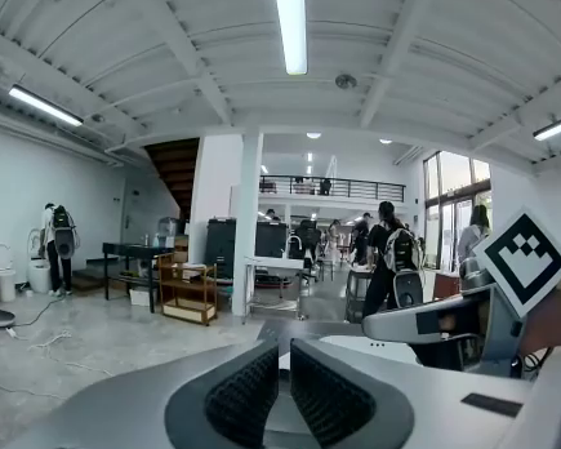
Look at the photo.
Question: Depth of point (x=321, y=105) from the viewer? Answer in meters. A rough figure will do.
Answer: roughly 2.48m

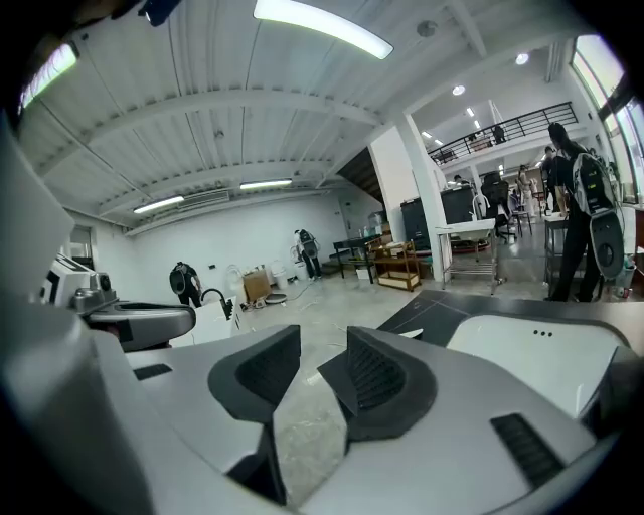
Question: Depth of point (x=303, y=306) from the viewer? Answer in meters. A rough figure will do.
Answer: roughly 2.52m

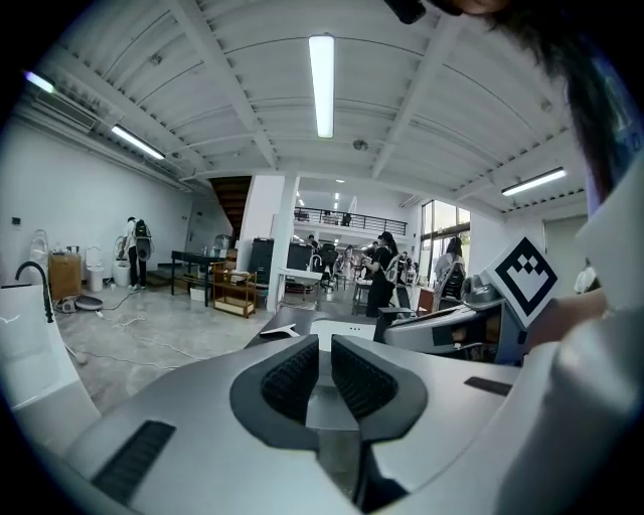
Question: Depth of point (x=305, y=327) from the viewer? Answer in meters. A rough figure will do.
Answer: roughly 0.65m

